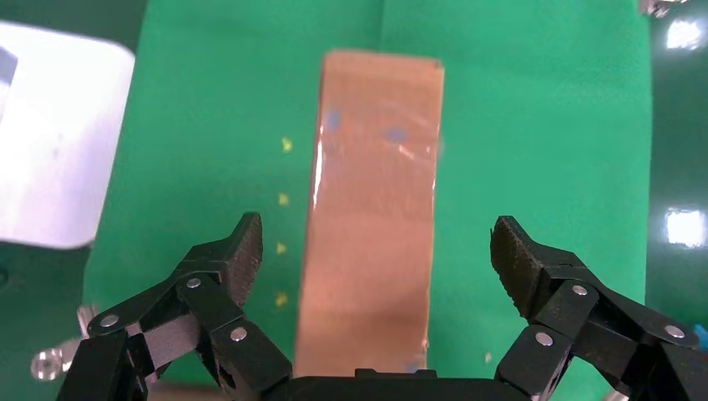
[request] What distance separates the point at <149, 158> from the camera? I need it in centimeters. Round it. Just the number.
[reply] 38
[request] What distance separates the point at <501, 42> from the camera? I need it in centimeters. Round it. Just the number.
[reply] 41
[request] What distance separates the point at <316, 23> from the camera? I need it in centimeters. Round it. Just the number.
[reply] 40
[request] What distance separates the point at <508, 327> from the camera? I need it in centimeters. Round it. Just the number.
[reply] 38
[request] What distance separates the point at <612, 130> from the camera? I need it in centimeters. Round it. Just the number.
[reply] 40
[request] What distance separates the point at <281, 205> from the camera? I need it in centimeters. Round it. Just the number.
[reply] 37
